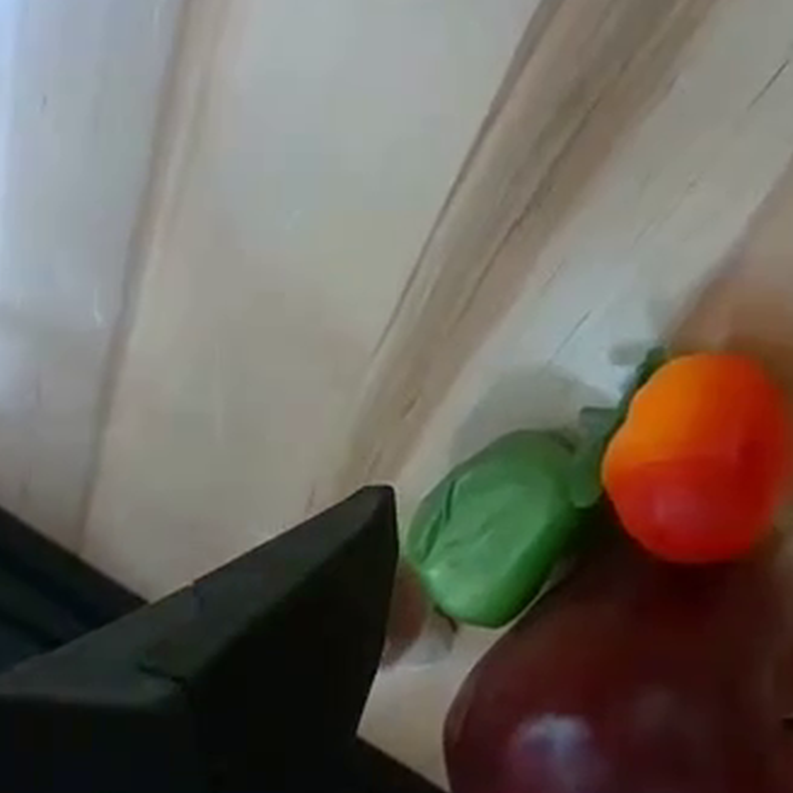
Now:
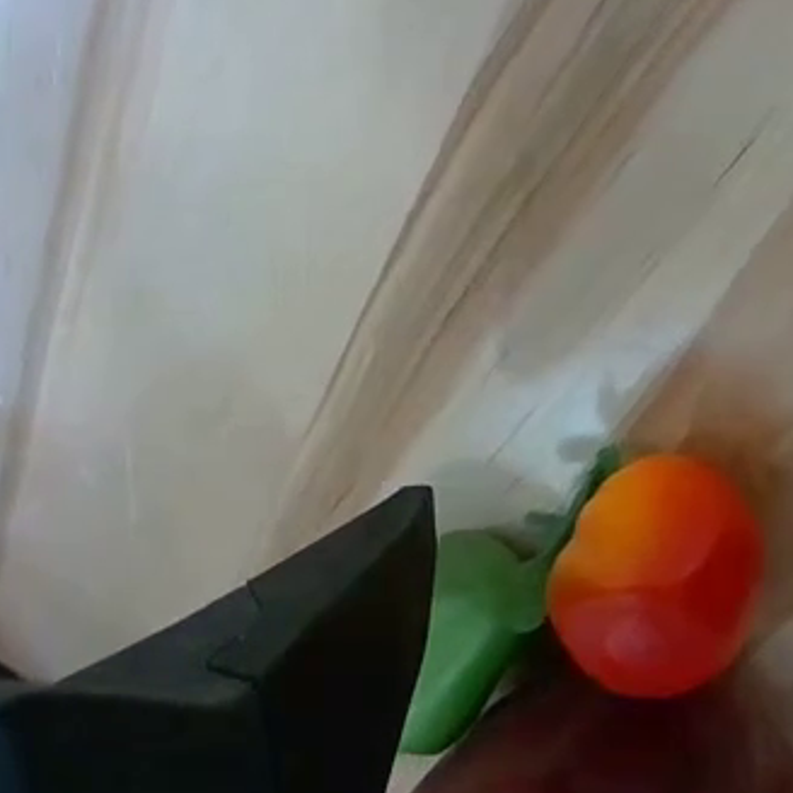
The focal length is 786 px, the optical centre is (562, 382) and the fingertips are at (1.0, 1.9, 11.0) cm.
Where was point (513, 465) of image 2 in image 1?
[568, 368]
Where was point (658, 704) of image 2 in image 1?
[699, 568]
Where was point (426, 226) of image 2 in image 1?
[491, 148]
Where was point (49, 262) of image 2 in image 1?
[147, 193]
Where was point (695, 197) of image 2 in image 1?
[734, 115]
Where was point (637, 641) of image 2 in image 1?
[683, 509]
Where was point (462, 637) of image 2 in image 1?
[528, 515]
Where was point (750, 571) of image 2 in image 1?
[782, 455]
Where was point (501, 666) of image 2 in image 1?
[563, 537]
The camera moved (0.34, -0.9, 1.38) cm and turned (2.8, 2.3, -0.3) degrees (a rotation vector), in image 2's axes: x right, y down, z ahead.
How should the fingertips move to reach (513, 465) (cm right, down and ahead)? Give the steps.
Match in image 1: (568, 368)
Lens distortion: small
Corrected for the turn = (568, 368) rotated by (-2.8, -2.3, 0.3) degrees = (536, 406)
Shift in y = 406 - 465 = -59 px
Pixels from centre = 406 - 382 = 24 px
Depth = (focal length × move down - pixels from centre × move ahead) / shift = (786 × (-0.9) - 24 × 1.38) / (-59) = (-707.4 - 33.12) / (-59) = -740.52 / (-59) = 12.6 cm
Right of the camera = (x - centre x) × depth / focal length = (513 - 562) × 12.6 / 786 = -0.8 cm
Down from the camera = (y - centre y) × depth / focal length = (465 - 382) × 12.6 / 786 = 1.3 cm
Offset = (right, down, depth) - fingertips = (-0.8, 1.3, 12.6) - (1.0, 1.9, 11.0) = (-1.8, -0.6, 1.6) cm
Between the fingers? no
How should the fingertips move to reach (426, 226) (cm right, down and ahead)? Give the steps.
Match in image 1: (491, 148)
Lens distortion: small
Corrected for the turn = (491, 148) rotated by (-2.8, -2.3, 0.3) degrees = (461, 188)
Shift in y = 188 - 226 = -38 px
Pixels from centre = 188 - 382 = -194 px
Depth = (focal length × move down - pixels from centre × move ahead) / shift = (786 × (-0.9) - (-194) × 1.38) / (-38) = (-707.4 - (-267.72)) / (-38) = -439.68 / (-38) = 11.6 cm
Right of the camera = (x - centre x) × depth / focal length = (426 - 562) × 11.6 / 786 = -2.0 cm
Down from the camera = (y - centre y) × depth / focal length = (226 - 382) × 11.6 / 786 = -2.3 cm
Offset = (right, down, depth) - fingertips = (-2.0, -2.3, 11.6) - (1.0, 1.9, 11.0) = (-3.0, -4.2, 0.6) cm
Between the fingers? no
